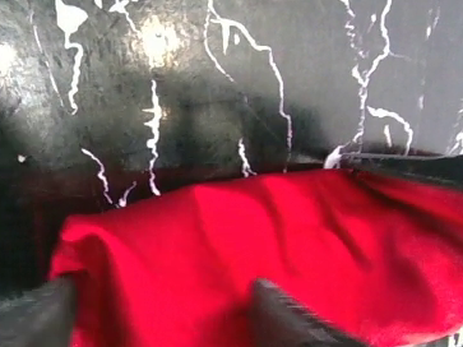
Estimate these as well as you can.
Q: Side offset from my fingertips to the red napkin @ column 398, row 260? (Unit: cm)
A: 8.5 cm to the right
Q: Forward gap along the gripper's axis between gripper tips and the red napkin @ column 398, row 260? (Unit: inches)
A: About 0.9 in
